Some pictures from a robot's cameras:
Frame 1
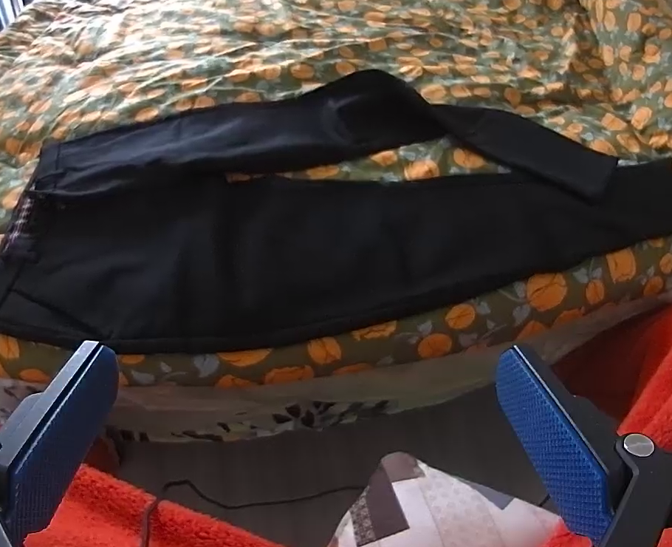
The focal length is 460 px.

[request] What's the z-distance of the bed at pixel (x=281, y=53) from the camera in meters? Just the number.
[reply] 0.791
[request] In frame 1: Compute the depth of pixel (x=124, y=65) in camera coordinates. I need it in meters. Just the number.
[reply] 0.776
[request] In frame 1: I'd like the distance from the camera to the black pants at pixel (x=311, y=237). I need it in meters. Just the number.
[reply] 0.476
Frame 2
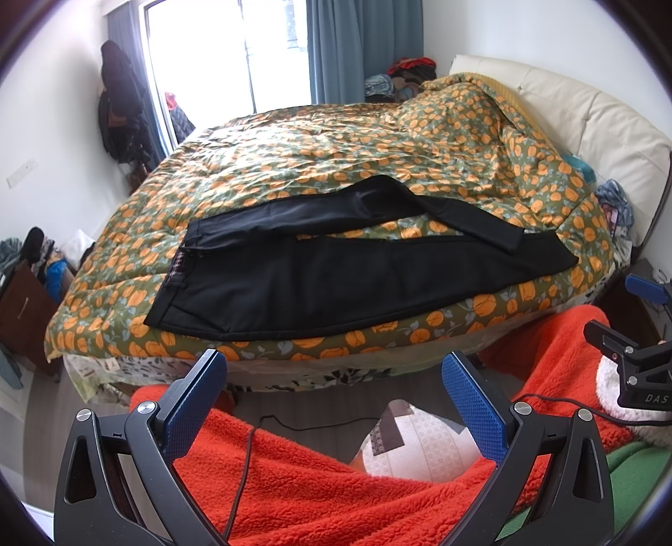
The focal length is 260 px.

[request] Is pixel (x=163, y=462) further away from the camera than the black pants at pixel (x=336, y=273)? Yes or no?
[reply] No
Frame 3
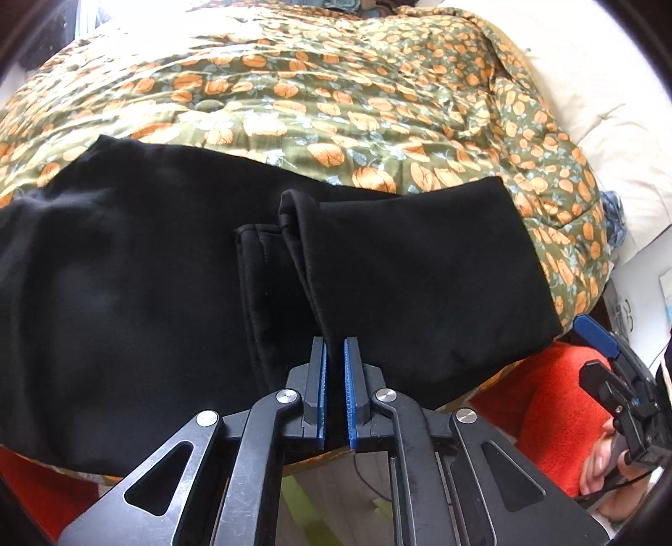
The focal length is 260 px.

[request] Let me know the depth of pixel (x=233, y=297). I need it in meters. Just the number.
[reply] 0.140
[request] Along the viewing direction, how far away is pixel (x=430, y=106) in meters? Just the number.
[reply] 0.442
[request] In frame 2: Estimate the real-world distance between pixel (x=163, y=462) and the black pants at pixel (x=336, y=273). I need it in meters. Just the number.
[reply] 0.423
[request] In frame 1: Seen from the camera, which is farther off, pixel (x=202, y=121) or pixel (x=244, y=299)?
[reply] pixel (x=202, y=121)
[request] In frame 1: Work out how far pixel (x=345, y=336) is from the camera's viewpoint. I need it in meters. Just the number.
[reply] 0.422
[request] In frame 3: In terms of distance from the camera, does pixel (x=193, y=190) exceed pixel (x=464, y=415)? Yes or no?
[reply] Yes
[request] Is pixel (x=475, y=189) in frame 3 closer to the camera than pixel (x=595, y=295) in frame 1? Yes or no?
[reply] Yes
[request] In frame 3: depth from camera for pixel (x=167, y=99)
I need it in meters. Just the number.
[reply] 0.221
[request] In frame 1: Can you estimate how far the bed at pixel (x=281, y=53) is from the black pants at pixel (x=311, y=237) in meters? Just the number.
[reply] 0.499
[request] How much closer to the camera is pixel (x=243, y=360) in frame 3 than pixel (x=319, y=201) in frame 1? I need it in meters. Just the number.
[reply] 0.383
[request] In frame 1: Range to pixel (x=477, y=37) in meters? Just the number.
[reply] 0.894
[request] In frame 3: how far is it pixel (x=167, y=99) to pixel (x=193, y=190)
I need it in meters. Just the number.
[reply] 0.218
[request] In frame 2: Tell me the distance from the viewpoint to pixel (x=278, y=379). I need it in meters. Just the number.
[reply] 0.513
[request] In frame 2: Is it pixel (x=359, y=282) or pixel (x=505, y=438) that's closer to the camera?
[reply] pixel (x=505, y=438)
